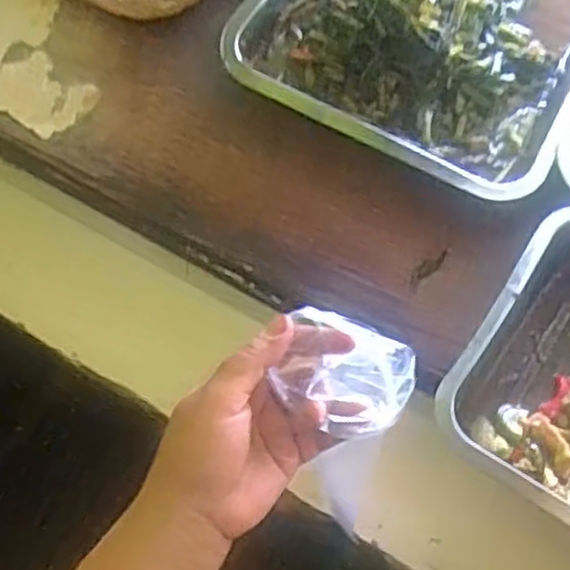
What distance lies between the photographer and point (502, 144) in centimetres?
55.2

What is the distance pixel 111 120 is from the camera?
568 millimetres

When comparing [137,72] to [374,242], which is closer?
[374,242]

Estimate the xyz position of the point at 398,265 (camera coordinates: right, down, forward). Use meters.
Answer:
(0.082, -0.013, 0.526)

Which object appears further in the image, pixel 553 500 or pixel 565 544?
pixel 565 544

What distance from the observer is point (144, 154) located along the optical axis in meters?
0.56

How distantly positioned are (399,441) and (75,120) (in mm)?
334

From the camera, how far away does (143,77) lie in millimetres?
586

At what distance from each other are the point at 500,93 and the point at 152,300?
400 mm

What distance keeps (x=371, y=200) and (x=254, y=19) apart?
0.533 ft

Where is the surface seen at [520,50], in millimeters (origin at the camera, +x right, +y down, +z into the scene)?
(180, -177, 568)

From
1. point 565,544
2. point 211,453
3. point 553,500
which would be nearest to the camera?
point 211,453

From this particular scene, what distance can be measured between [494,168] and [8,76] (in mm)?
368

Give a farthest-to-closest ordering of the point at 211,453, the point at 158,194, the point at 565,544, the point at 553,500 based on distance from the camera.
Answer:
the point at 158,194
the point at 565,544
the point at 553,500
the point at 211,453

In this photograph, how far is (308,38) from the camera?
0.57 m

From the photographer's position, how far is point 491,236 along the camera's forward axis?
0.52 m

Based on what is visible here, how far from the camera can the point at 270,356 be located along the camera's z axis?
36.1cm

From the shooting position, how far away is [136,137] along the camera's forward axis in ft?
1.84

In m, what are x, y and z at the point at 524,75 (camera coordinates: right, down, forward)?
(0.184, -0.159, 0.570)

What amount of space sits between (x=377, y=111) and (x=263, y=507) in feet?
1.04

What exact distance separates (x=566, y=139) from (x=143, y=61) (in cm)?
32.3

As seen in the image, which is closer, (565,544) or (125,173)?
(565,544)

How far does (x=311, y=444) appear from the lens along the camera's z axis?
1.331ft
